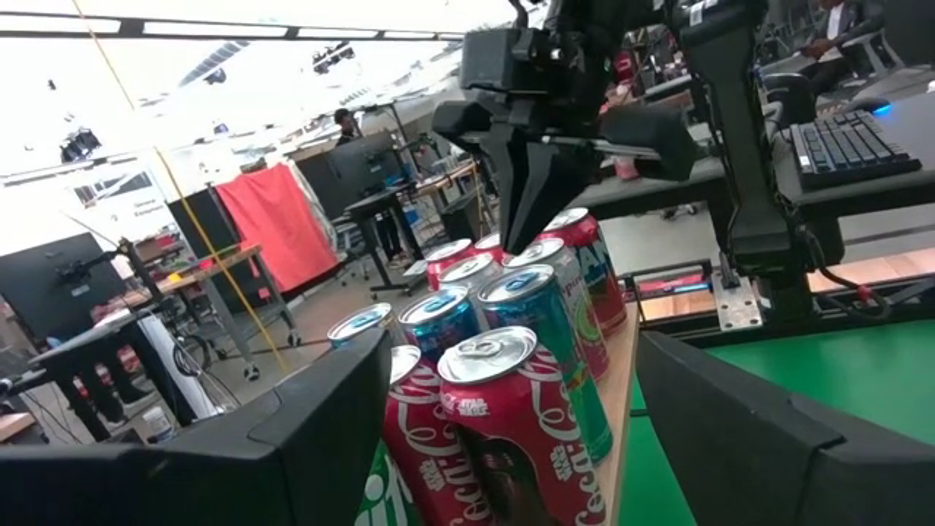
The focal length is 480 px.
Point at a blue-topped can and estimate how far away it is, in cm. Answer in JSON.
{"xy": [440, 323], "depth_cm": 30.5}
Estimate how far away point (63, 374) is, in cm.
245.8
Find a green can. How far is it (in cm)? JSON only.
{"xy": [387, 504], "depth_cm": 21.6}
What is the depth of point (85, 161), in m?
4.377
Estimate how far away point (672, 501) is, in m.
0.442
